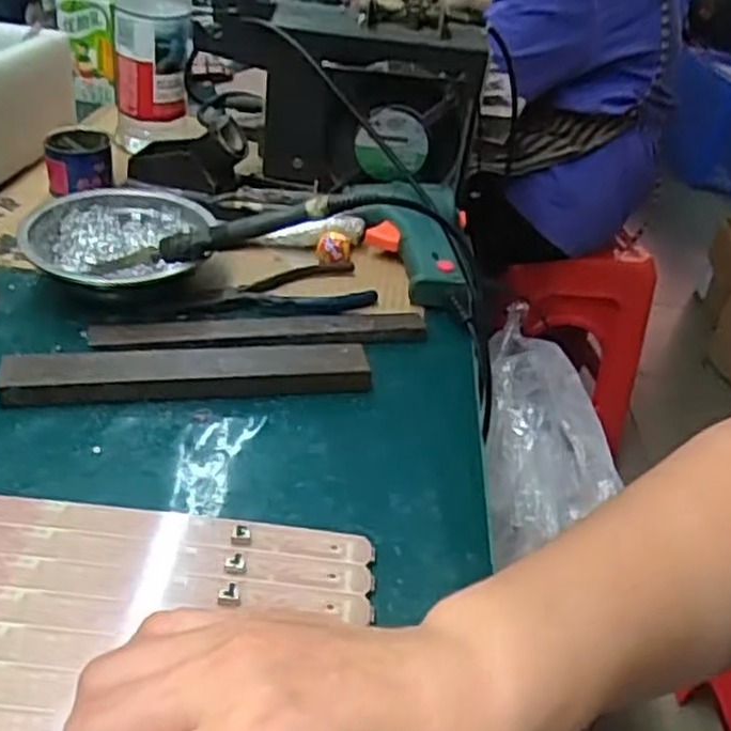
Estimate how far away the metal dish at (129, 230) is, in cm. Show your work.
Opposite edges: (22, 222), (218, 222)
True size ≈ 13.3 cm
Size in the image = 218 − 22 = 196 px
Focal length ≈ 790 px
Distance from the camera = focal length × true size / size in the image = 790 × 13.3 / 196 = 53.6 cm
